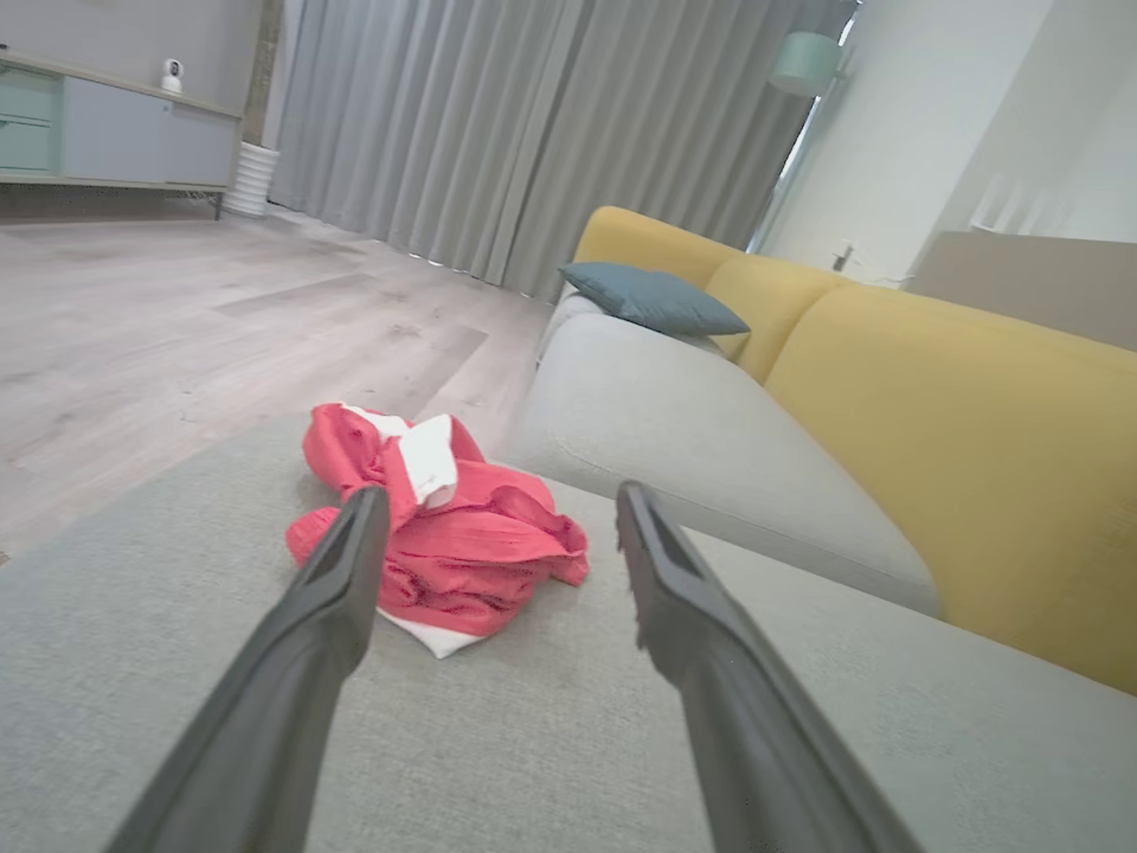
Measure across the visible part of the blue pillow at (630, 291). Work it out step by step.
Actual size ≈ 64.1 cm
Edge pixels: (560, 268), (748, 330)
Apparent size = sqrt((748 - 560)^2 + (330 - 268)^2) = 198 px
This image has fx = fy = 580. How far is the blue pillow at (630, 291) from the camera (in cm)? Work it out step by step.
Distance = focal length * actual size / apparent size = 580 * 64.1 / 198 = 187.8 cm
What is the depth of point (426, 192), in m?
3.65
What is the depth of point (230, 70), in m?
2.91
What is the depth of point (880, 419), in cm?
104.6
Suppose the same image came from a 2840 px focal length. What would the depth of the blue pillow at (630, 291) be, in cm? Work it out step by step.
Distance = focal length * actual size / apparent size = 2840 * 64.1 / 198 = 919.4 cm
